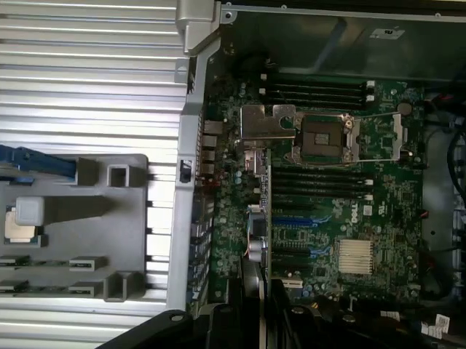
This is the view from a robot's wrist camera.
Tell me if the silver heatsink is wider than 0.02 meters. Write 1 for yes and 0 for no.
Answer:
1
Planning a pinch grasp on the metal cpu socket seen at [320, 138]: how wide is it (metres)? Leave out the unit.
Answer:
0.055
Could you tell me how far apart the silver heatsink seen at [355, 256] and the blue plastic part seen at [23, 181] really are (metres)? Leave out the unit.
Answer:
0.477
